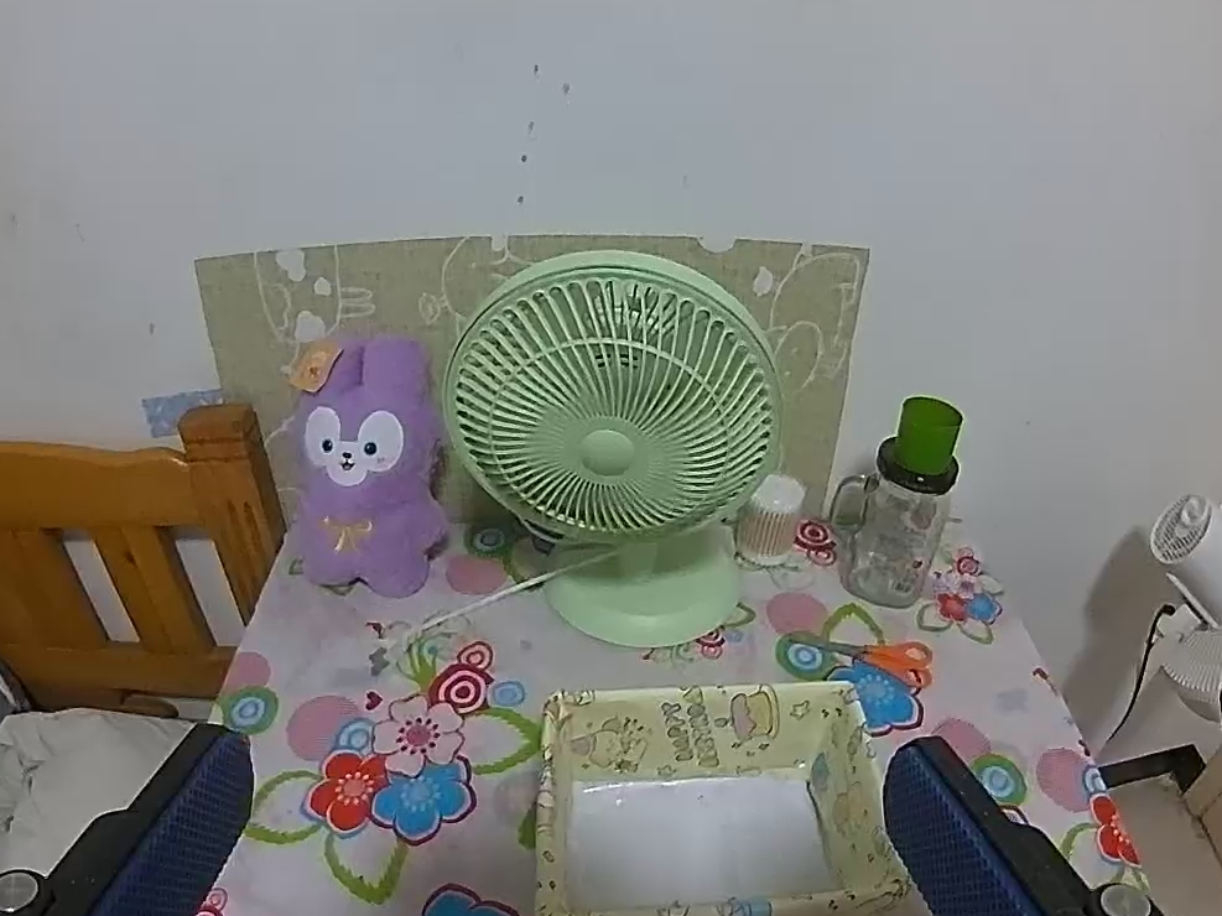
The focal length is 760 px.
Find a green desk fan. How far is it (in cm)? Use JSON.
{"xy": [617, 437], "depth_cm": 46.5}
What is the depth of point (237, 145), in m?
0.552
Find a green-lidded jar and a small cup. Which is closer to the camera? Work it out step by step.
Green-lidded jar: at (910, 500), depth ≈ 59.5 cm
Small cup: at (774, 521), depth ≈ 68.5 cm
Compare the depths: 59.5 < 68.5
Answer: green-lidded jar
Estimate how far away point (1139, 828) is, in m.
1.136
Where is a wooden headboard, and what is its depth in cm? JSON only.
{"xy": [10, 537], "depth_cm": 74.6}
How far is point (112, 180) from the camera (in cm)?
55.6
